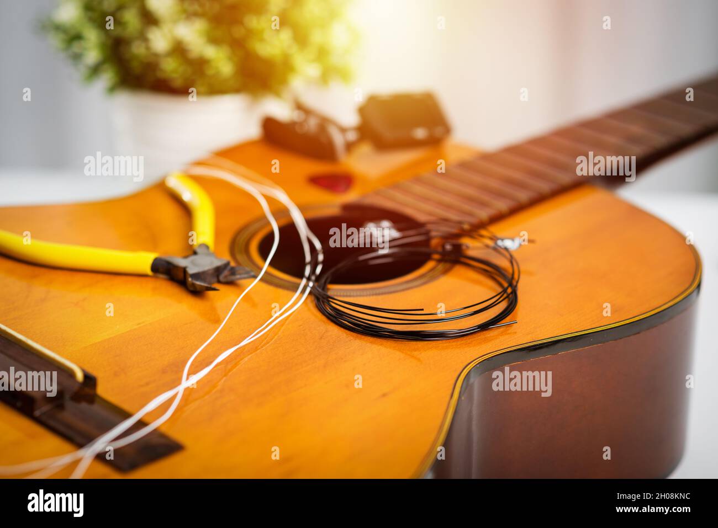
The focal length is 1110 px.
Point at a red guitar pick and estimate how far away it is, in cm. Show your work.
Position in the image: (333, 181)
Endpoints: (309, 180), (353, 182)
Size in the image = sqrt((353 - 309)^2 + (182 - 180)^2) = 44 px
True size: about 2.8 cm
Distance = focal length * true size / size in the image = 1110 * 2.8 / 44 = 70.6 cm
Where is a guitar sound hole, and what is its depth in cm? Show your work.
Position in the image: (341, 252)
Endpoints: (258, 248), (428, 244)
Size in the image = sqrt((428 - 258)^2 + (248 - 244)^2) = 170 px
True size: about 9.7 cm
Distance = focal length * true size / size in the image = 1110 * 9.7 / 170 = 63.3 cm
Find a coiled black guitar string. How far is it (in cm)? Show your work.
Position in the image: (418, 315)
Endpoints: (318, 308), (517, 266)
Size in the image = sqrt((517 - 318)^2 + (308 - 266)^2) = 203 px
True size: about 10.4 cm
Distance = focal length * true size / size in the image = 1110 * 10.4 / 203 = 56.9 cm
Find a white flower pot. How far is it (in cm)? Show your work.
Position in the image: (180, 127)
Endpoints: (114, 133), (260, 118)
Size in the image = sqrt((260 - 114)^2 + (133 - 118)^2) = 147 px
True size: about 12.6 cm
Distance = focal length * true size / size in the image = 1110 * 12.6 / 147 = 95.1 cm
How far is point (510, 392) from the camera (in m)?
0.530
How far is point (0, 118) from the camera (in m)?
1.185
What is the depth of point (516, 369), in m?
0.527
